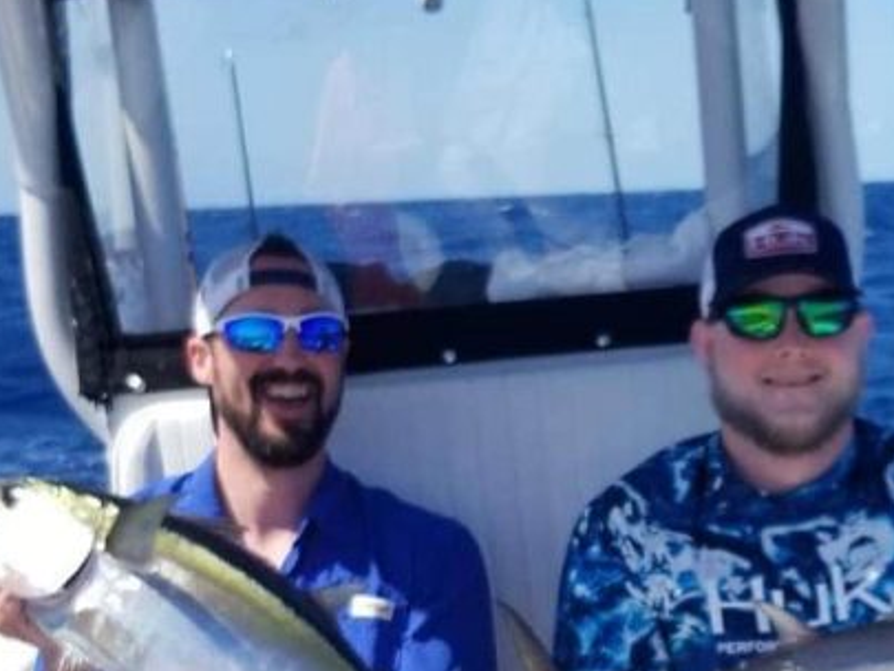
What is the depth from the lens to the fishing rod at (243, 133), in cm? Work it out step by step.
Opposite edges: (229, 49), (256, 238)
True size across the line of sight ≈ 35.8 cm
Size in pixels = √((256 − 229)² + (238 − 49)²) = 191 px
Focal length ≈ 1900 px
Distance from the camera = focal length × true size ÷ size in pixels = 1900 × 35.8 ÷ 191 = 356.1 cm
